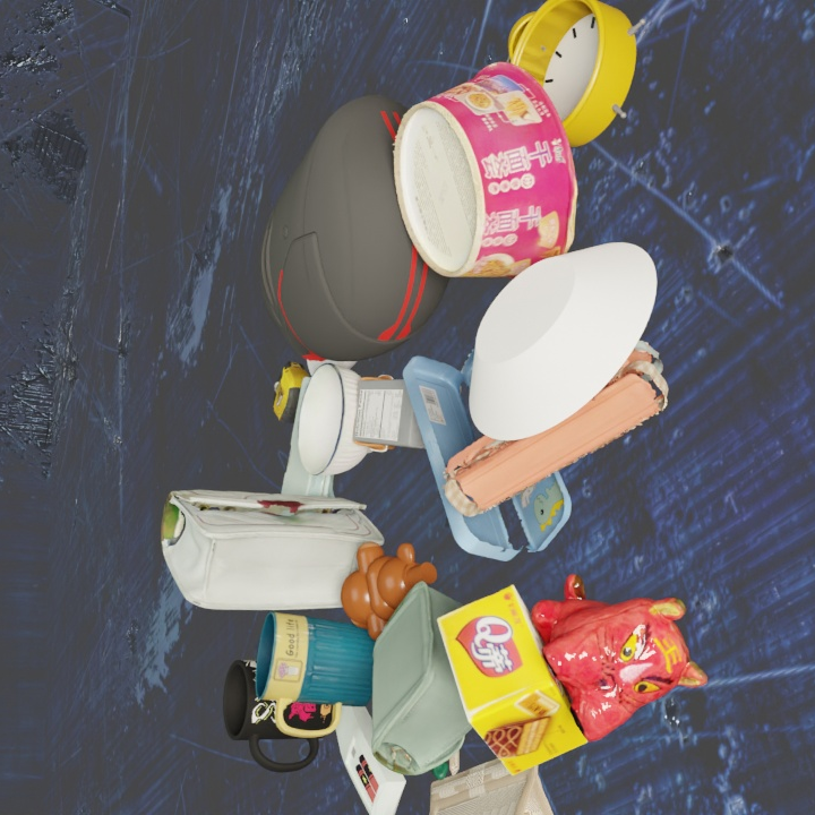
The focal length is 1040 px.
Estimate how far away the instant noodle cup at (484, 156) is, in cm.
83.2
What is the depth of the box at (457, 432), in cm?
84.3
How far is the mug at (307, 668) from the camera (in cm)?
101.0
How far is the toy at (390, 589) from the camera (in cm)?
96.9
